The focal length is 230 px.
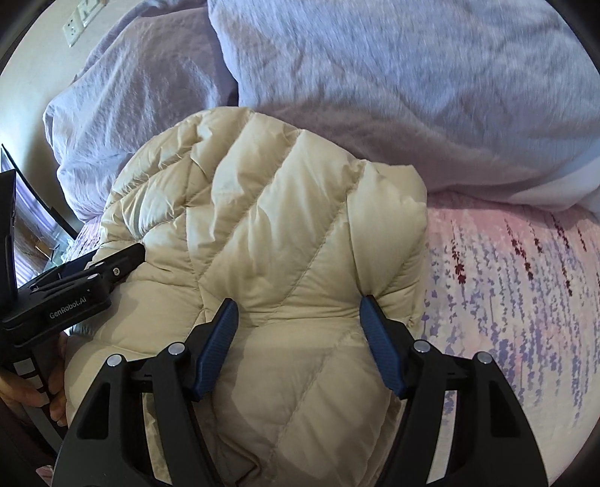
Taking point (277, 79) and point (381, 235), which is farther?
point (277, 79)

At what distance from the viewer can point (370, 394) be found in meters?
0.084

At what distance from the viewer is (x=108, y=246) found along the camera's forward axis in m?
0.148

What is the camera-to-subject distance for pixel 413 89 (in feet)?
0.421

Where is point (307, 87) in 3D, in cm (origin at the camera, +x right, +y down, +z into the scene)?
(0.6, -12.4, 15.3)

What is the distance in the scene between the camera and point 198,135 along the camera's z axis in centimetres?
13.6

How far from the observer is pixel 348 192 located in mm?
109

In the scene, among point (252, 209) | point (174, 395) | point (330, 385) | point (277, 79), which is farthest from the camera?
point (277, 79)

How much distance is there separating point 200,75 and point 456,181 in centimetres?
28.5

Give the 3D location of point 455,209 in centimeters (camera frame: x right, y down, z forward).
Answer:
(16.2, -3.6, 19.8)

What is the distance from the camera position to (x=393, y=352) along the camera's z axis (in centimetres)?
7.1

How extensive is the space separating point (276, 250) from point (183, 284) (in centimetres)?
6.4

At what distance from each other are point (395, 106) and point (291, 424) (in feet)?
0.681

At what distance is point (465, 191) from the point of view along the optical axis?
0.194m

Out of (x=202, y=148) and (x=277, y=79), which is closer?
(x=202, y=148)

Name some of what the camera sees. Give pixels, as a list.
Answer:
- wall socket (77, 23)
- floral sheet (517, 284)

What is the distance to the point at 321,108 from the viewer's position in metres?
0.161

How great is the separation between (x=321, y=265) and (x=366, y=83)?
14.0 centimetres
